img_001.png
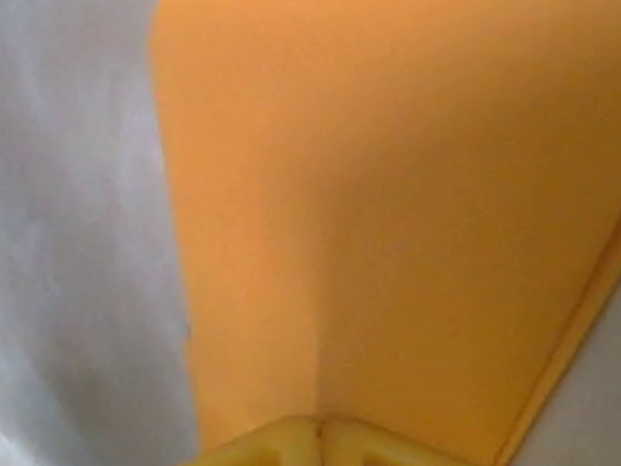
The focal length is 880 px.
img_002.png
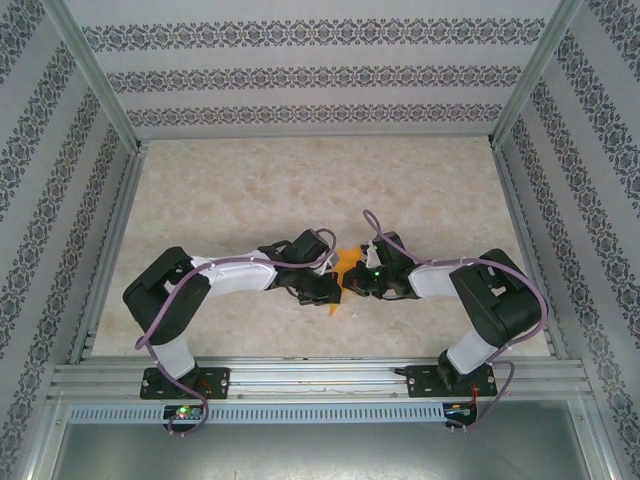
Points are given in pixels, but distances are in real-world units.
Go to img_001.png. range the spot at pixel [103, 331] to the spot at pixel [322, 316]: 0.057 m.
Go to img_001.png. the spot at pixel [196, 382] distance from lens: 0.115 m.
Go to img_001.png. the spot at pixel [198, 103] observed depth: 0.094 m.
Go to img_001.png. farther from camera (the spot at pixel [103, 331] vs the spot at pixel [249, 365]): The spot at pixel [103, 331].
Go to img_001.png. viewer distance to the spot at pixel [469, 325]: 0.076 m.
